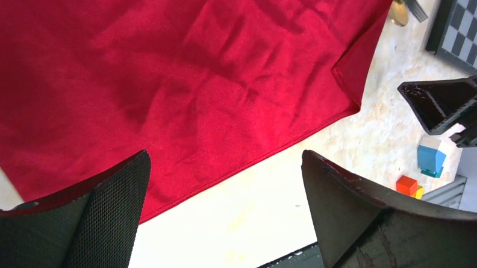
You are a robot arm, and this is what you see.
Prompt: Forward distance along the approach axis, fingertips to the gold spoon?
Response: Estimated 25.5 centimetres.

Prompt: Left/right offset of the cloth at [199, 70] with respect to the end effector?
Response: Roughly 2.5 centimetres to the left.

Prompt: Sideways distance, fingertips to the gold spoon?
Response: Roughly 23.0 centimetres to the right.

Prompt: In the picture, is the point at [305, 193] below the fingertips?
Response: Yes.

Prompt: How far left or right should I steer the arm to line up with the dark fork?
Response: 27.4 centimetres to the right, more or less.

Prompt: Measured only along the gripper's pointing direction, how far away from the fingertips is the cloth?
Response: Still 11.4 centimetres.

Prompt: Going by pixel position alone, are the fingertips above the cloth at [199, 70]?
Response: No.

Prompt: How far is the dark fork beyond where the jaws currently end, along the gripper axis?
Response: It's 29.2 centimetres.

